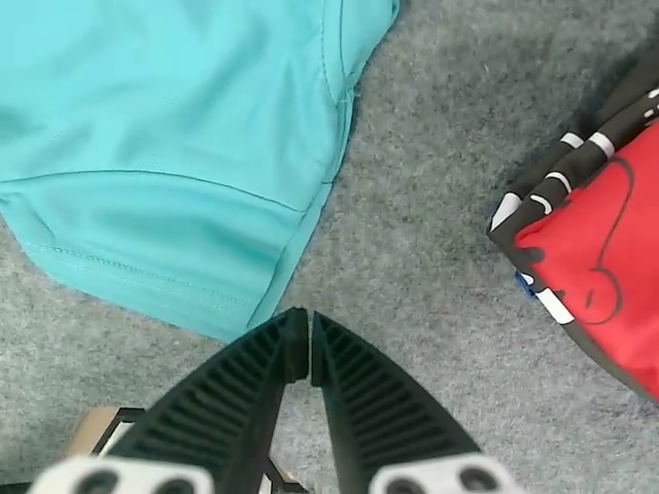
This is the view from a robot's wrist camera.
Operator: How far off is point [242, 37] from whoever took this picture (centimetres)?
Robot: 20.4cm
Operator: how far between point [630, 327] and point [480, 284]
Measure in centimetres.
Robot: 7.2cm
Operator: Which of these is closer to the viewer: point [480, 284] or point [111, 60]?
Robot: Point [111, 60]
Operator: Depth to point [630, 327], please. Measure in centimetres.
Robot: 19.7cm
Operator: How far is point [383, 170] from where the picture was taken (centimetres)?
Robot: 22.6cm
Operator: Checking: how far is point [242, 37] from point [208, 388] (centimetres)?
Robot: 16.3cm
